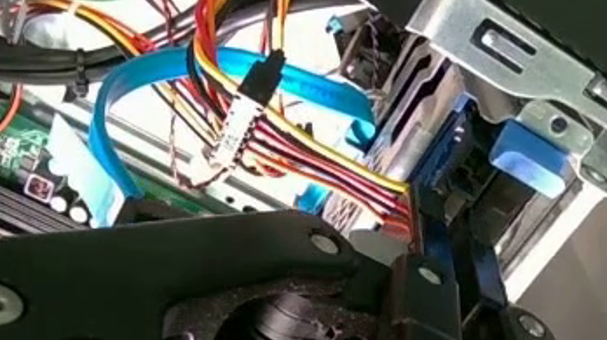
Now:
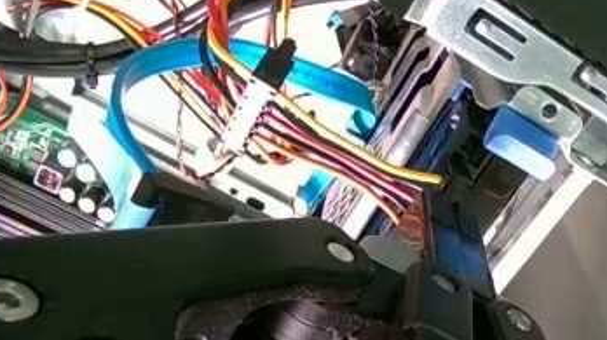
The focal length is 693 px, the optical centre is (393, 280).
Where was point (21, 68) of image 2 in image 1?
[9, 76]
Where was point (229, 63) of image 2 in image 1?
[215, 77]
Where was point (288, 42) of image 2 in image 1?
[277, 53]
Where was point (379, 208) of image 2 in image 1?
[379, 224]
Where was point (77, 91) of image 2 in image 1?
[68, 98]
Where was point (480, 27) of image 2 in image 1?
[486, 38]
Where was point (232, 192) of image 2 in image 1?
[228, 200]
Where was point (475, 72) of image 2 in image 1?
[480, 84]
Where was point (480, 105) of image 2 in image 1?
[485, 119]
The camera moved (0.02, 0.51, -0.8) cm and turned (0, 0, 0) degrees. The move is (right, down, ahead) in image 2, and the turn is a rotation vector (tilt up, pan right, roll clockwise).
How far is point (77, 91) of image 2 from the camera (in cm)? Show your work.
In image 1: (68, 98)
Lens distortion: small
With the camera's turn undone = (68, 98) rotated by (0, 0, 0) degrees = (68, 98)
Shift in x = 68 - 77 = -9 px, too small to triangulate
Depth: about 29.9 cm
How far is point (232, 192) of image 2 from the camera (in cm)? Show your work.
In image 1: (228, 200)
Lens distortion: small
With the camera's turn undone = (228, 200) rotated by (0, 0, 0) degrees = (228, 200)
Shift in y = 200 - 192 = 8 px, too small to triangulate
Depth: about 32.6 cm
